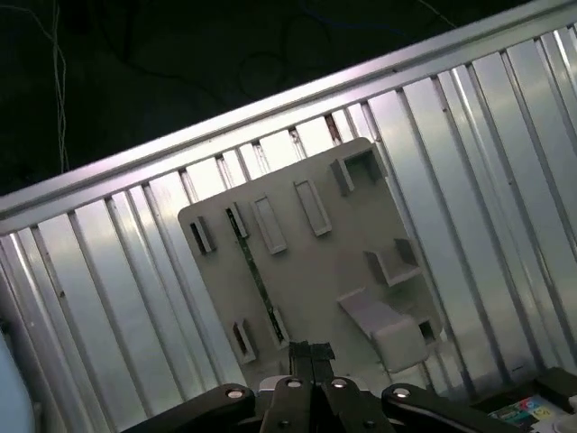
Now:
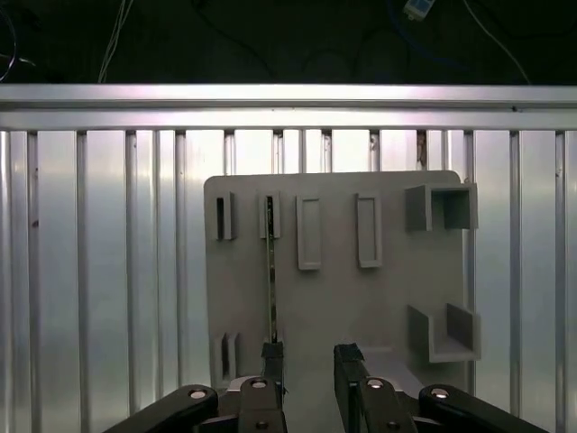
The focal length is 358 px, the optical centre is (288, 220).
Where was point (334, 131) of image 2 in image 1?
[261, 140]
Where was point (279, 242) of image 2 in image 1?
[249, 239]
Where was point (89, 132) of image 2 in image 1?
[76, 210]
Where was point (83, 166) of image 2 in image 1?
[81, 237]
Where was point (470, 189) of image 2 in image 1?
[372, 149]
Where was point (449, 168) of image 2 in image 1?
[359, 135]
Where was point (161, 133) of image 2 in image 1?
[131, 190]
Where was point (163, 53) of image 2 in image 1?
[110, 112]
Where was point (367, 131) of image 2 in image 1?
[286, 130]
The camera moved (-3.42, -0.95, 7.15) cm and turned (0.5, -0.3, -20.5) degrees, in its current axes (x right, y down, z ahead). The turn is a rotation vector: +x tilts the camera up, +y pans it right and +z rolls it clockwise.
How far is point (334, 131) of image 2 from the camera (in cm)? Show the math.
Same point in image 1: (261, 140)
Lens distortion: small
Corrected for the turn = (261, 140) rotated by (-0.5, 0.3, 20.5) degrees = (292, 139)
Parallax in x = 292 - 334 = -42 px
Pixels from centre = 292 - 288 = 4 px
Depth = (focal length · move right - pixels from centre · move ahead) / parallax = (358 · (-3.42) - 4 · 7.15) / (-42) = (-1224.36 - 28.6) / (-42) = -1252.96 / (-42) = 29.8 cm
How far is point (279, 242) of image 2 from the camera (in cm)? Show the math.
Same point in image 1: (249, 239)
Lens distortion: small
Corrected for the turn = (249, 239) rotated by (-0.5, 0.3, 20.5) degrees = (246, 228)
Parallax in x = 246 - 279 = -33 px
Pixels from centre = 246 - 288 = -42 px
Depth = (focal length · move right - pixels from centre · move ahead) / parallax = (358 · (-3.42) - (-42) · 7.15) / (-33) = (-1224.36 - (-300.3)) / (-33) = -924.06 / (-33) = 28.0 cm
